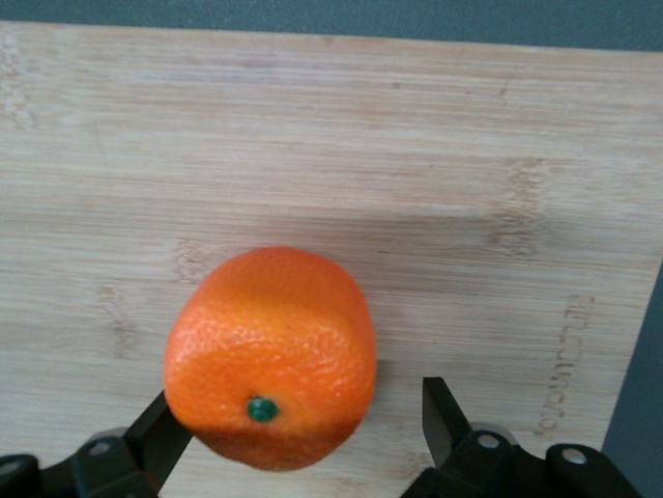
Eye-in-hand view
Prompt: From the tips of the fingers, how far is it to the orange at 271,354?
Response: 67 mm.

